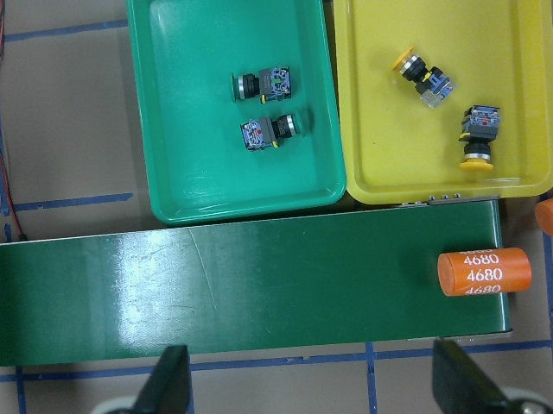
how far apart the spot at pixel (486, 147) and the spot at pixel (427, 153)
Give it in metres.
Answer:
0.070m
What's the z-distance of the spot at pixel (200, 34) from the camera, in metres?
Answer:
0.541m
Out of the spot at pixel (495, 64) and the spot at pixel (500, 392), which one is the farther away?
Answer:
the spot at pixel (495, 64)
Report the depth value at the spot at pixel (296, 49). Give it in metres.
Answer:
0.533m
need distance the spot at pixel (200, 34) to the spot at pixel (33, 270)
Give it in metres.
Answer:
0.369m
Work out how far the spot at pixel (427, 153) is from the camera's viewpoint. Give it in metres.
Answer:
0.527m
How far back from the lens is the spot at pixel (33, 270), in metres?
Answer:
0.482m
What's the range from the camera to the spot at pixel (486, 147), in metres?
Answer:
0.498m
